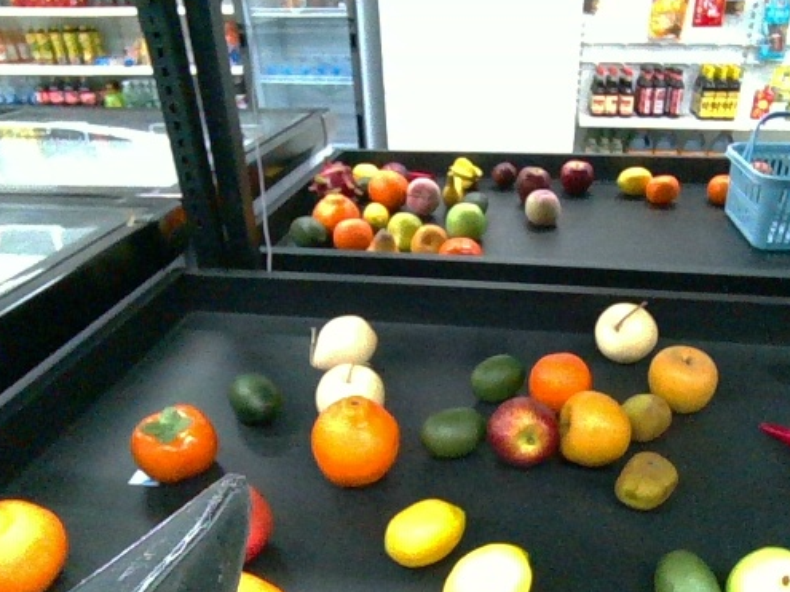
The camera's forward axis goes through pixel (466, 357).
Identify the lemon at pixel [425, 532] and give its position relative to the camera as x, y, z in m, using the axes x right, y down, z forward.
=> (-0.038, 0.165, 0.599)
